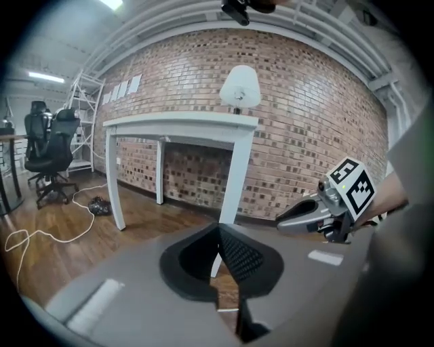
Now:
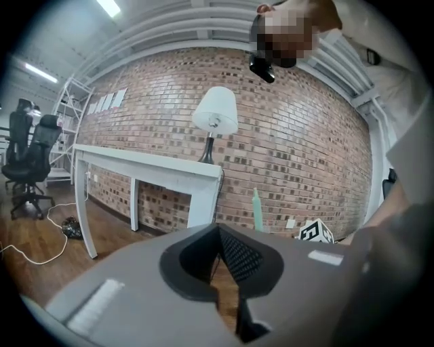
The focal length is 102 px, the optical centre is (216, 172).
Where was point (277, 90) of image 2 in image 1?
[292, 69]
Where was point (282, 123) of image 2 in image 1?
[298, 100]
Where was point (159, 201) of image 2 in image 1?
[184, 174]
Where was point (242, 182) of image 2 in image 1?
[261, 155]
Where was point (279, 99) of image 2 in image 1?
[294, 77]
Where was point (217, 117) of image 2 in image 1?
[242, 91]
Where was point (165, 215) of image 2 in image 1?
[189, 187]
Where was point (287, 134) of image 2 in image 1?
[304, 111]
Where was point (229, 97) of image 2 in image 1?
[252, 73]
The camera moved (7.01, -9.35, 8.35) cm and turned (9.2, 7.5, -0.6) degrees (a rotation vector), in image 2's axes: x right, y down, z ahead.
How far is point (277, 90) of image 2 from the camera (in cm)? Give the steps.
In image 1: (292, 69)
Lens distortion: too large to triangulate
Estimated depth: about 80.3 cm
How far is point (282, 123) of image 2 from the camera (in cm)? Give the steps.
In image 1: (298, 100)
Lens distortion: too large to triangulate
Estimated depth: about 80.5 cm
